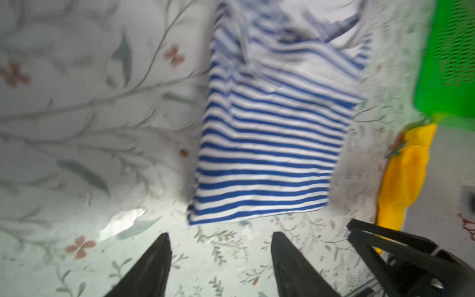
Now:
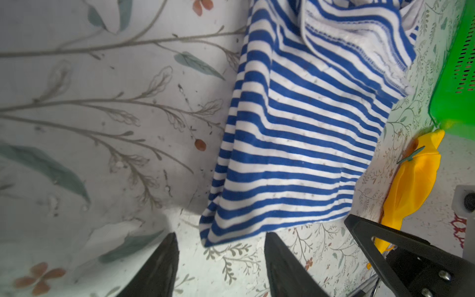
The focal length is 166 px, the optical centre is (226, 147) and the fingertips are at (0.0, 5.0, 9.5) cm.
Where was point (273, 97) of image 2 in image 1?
[235, 115]
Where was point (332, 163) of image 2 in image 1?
[297, 161]
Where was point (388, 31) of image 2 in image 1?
[322, 57]
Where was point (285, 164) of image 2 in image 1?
[251, 163]
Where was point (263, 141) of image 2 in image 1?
[229, 148]
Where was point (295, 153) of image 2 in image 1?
[261, 154]
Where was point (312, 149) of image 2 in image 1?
[275, 150]
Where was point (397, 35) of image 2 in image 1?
[334, 57]
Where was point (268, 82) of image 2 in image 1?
[227, 105]
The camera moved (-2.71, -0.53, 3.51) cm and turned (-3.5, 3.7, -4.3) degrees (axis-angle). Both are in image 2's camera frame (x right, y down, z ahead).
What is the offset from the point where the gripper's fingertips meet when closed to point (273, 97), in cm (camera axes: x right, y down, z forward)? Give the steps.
Match in image 1: (235, 115)
Lens distortion: small
With the camera's turn undone = (235, 115) rotated by (3.5, -3.7, 4.3) degrees = (227, 105)
Parallax in x = 227 - 273 = -46 px
Pixels from centre = 227 - 226 = 1 px
Depth = (focal length * move right - pixels from centre * move ahead) / parallax = (166 * (-2.71) - 1 * 3.51) / (-46) = (-449.86 - 3.51) / (-46) = -453.37 / (-46) = 9.9 cm
Right of the camera ≈ 2.8 cm
Down from the camera ≈ -2.8 cm
Offset = (right, down, depth) - fingertips = (2.8, -2.8, 9.9) - (0.0, 5.0, 9.5) = (2.8, -7.8, 0.4) cm
Between the fingers? no
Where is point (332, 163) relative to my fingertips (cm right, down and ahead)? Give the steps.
Match in image 1: (297, 161)
Lens distortion: small
With the camera's turn undone = (297, 161) rotated by (3.5, -3.7, 4.3) degrees = (284, 155)
Parallax in x = 284 - 332 = -48 px
Pixels from centre = 284 - 226 = 58 px
Depth = (focal length * move right - pixels from centre * move ahead) / parallax = (166 * (-2.71) - 58 * 3.51) / (-48) = (-449.86 - 203.58) / (-48) = -653.44 / (-48) = 13.6 cm
Right of the camera = (x - centre x) * depth / focal length = (332 - 226) * 13.6 / 166 = 8.7 cm
Down from the camera = (y - centre y) * depth / focal length = (163 - 147) * 13.6 / 166 = 1.3 cm
Offset = (right, down, depth) - fingertips = (8.7, 1.3, 13.6) - (0.0, 5.0, 9.5) = (8.7, -3.7, 4.1) cm
Between the fingers? no
